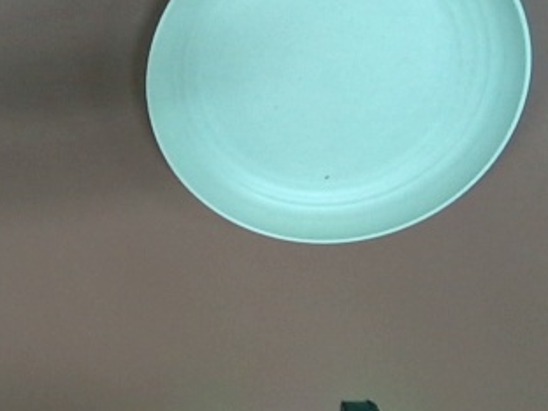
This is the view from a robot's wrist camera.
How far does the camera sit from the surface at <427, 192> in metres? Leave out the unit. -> 0.464
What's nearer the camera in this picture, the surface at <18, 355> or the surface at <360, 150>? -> surface at <360, 150>
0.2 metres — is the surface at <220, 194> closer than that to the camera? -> No.
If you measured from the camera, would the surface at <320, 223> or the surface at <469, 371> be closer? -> surface at <320, 223>
